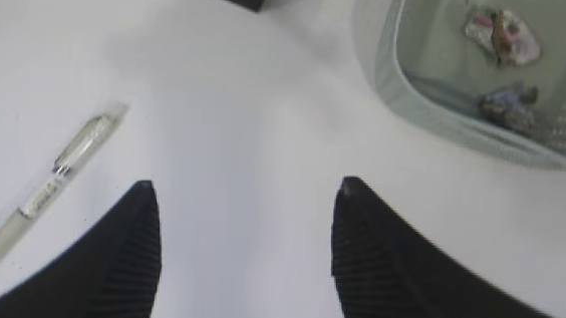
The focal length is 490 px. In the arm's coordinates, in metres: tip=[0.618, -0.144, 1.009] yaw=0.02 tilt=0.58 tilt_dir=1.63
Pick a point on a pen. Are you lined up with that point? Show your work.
Pen: at (47, 193)
Spot straight below the gripper: (246, 174)
Offset right in the image ≈ -0.133 m
Offset up in the image ≈ -0.011 m
Image right, in the arm's axes = (cos(yaw), sin(yaw)) = (cos(0.02), sin(0.02)) = (1.000, 0.020)
Image up, in the arm's axes = (-sin(yaw), cos(yaw)) = (-0.020, 1.000)
Move = offset right × image right + offset up × image up = -0.133 × (1.000, 0.020) + (-0.011) × (-0.020, 1.000) = (-0.133, -0.014) m
Goal = tip + move = (0.618, -0.144) + (-0.133, -0.014) = (0.485, -0.158) m
Length of the move = √((-0.133)² + (-0.014)²) = 0.134 m
Lined up (within 0.02 m)? 0.134 ≥ 0.02, so no
